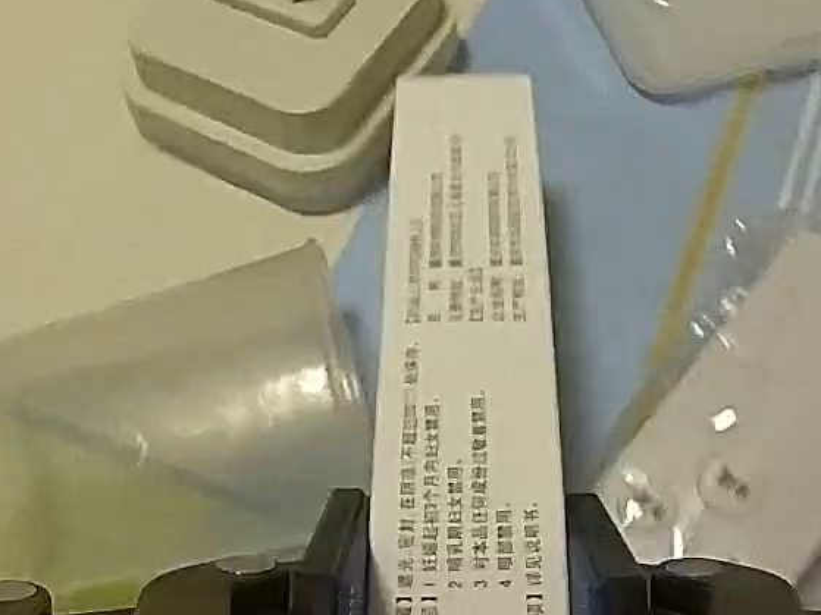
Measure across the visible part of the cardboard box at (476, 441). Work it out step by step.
Actual span ~ 2.3 cm
Endpoints: (375, 441), (558, 441)
Span in the image = 558 - 375 = 183 px
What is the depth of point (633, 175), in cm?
24.2
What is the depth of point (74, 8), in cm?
27.2
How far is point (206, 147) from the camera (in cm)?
23.3
